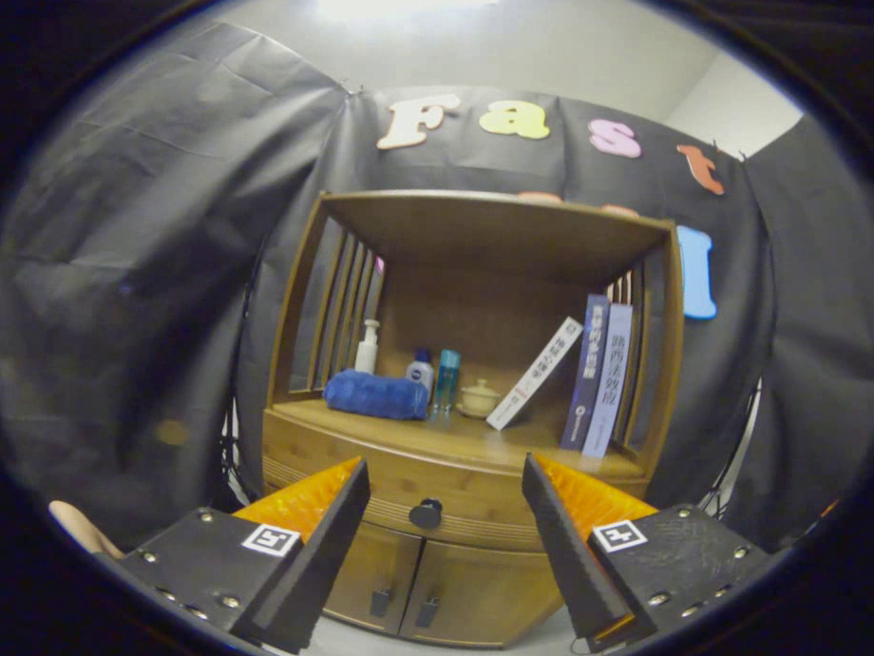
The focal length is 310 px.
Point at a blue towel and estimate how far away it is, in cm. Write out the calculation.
Position in the image: (359, 393)
Endpoints: (325, 387), (426, 403)
Apparent size = √((426 - 325)² + (403 - 387)²) = 102 px
Real size ≈ 16.7 cm
Distance = focal length · real size / apparent size = 310 · 16.7 / 102 = 50.8 cm
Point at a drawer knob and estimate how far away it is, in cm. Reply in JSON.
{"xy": [427, 513], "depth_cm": 30.0}
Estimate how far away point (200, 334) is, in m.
0.599
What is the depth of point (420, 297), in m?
0.733
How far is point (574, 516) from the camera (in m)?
0.086
